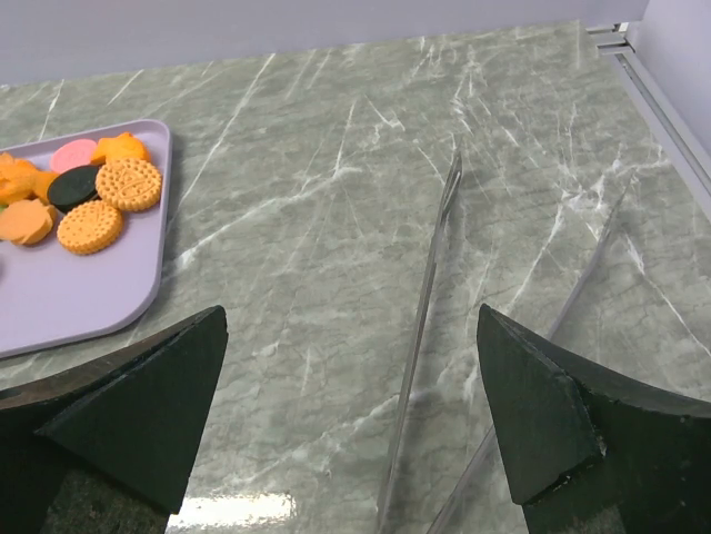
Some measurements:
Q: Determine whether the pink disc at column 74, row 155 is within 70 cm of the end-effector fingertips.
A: yes
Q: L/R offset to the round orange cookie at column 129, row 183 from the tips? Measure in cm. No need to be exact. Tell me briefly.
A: About 18 cm to the left.
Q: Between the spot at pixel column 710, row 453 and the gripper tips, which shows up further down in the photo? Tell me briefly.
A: In the photo, the spot at pixel column 710, row 453 appears further down.
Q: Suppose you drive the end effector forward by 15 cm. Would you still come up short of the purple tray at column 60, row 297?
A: no
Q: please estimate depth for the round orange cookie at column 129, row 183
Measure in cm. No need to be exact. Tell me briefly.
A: Depth: 34 cm.
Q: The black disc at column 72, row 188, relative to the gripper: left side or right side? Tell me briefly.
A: Confirmed: left.
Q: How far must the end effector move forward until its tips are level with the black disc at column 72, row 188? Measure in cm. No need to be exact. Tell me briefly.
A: 19 cm from the fingertips.
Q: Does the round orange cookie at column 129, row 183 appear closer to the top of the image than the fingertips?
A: Yes.
